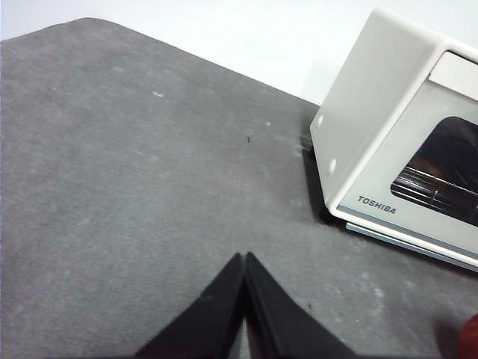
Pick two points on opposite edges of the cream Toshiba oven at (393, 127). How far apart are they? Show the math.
Physical size ≈ 23.5 cm
Endpoints: (393, 15), (393, 243)
Size in pixels = 243 - 15 = 228 px
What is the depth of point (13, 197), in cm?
25.3
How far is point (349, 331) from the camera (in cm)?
26.9
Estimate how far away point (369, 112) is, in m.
0.325
